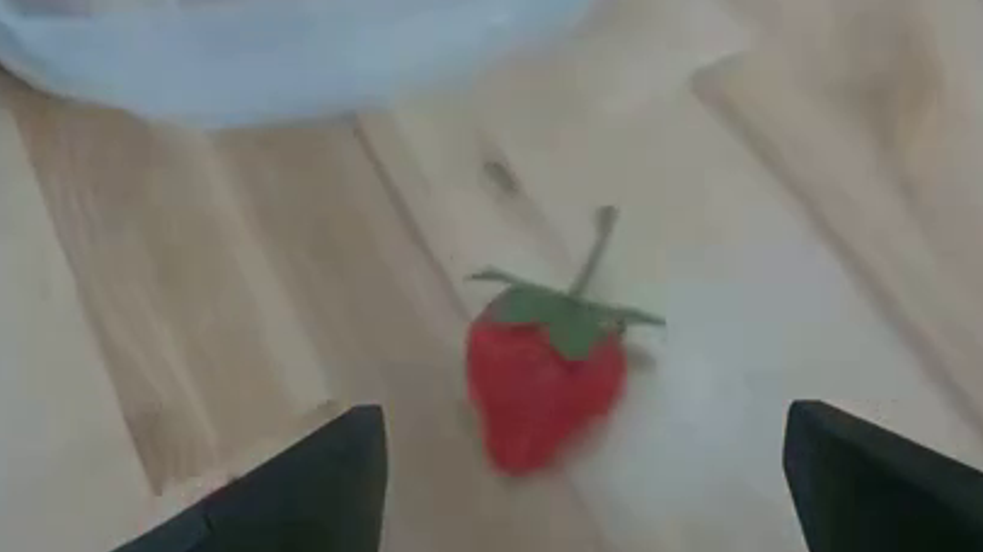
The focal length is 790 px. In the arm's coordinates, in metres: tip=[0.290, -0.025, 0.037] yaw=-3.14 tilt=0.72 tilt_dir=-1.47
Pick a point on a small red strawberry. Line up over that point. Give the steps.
Small red strawberry: at (543, 381)
Spot straight below the gripper: (589, 484)
Error right in the picture ≈ -0.009 m
Error up in the picture ≈ 0.019 m
Picture right, in the arm's axes = (cos(yaw), sin(yaw)) = (cos(-3.14), sin(-3.14)) = (-1.000, -0.002)
Picture up, in the arm's axes = (-sin(yaw), cos(yaw)) = (0.002, -1.000)
Move = error right * picture right + error up * picture up = -0.009 * (-1.000, -0.002) + 0.019 * (0.002, -1.000) = (0.009, -0.019) m
New position = tip + move = (0.290, -0.025) + (0.009, -0.019) = (0.299, -0.044) m
Distance to move = sqrt(0.009^2 + (-0.019)^2) = 0.021 m
Lined up already (within 0.02 m)? 0.021 >= 0.02, so no
